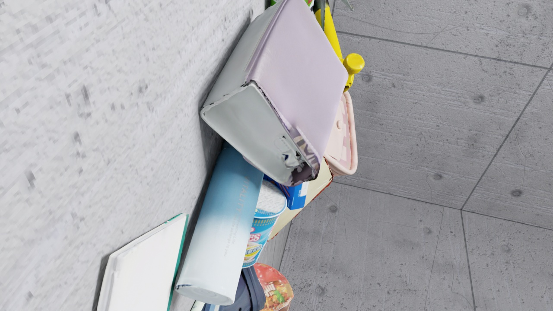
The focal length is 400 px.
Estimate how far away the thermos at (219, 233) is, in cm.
47.0
